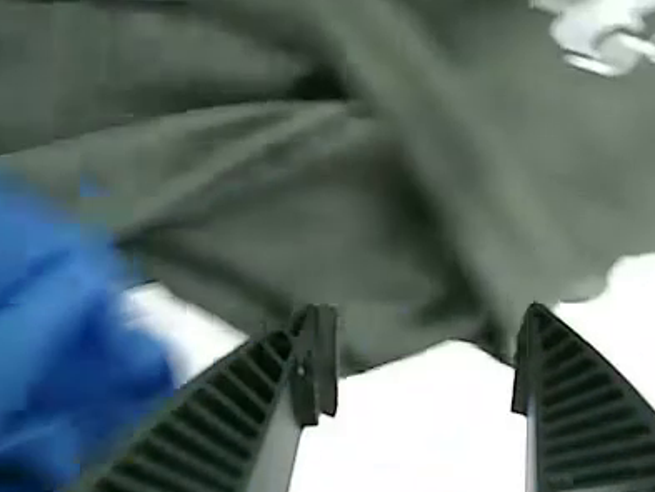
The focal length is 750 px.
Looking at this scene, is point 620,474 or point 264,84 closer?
point 620,474

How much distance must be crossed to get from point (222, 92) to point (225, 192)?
0.03 m

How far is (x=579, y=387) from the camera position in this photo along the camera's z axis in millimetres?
103

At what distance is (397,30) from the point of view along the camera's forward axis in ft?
0.58

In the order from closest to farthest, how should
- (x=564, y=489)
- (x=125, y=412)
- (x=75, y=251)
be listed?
(x=564, y=489)
(x=75, y=251)
(x=125, y=412)

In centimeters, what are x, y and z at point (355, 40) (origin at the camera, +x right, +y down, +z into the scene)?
(0.7, -4.8, 17.6)

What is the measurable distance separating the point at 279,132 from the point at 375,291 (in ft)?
0.17

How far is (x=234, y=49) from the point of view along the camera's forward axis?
0.18 m

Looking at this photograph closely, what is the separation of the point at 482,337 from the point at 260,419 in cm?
11.4

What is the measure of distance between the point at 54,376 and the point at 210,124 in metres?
0.07

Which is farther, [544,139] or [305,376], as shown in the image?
[544,139]

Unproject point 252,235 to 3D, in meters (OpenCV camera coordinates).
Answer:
(-0.020, -0.003, 0.199)

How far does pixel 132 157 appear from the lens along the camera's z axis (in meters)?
0.18

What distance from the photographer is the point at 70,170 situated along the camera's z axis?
0.18m

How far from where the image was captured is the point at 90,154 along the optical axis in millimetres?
180

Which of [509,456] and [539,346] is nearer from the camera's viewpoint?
[539,346]

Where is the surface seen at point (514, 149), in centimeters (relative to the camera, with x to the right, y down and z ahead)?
(4.7, -2.4, 18.5)

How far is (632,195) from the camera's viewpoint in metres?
0.19

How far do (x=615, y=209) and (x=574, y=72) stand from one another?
3.7cm

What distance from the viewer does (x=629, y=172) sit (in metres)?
0.18

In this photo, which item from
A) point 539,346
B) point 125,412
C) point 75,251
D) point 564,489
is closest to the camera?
point 564,489

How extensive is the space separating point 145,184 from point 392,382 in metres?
0.09

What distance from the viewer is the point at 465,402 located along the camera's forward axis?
22.2cm
